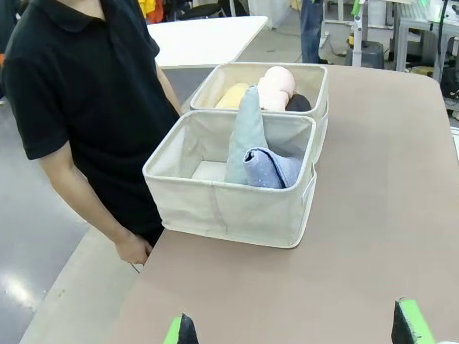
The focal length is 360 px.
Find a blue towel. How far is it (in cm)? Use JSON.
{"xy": [270, 170], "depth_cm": 56.3}
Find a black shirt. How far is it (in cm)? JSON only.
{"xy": [81, 82], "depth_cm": 62.2}
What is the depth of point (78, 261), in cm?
181.0
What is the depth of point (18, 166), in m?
2.543
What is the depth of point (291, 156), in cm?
75.9
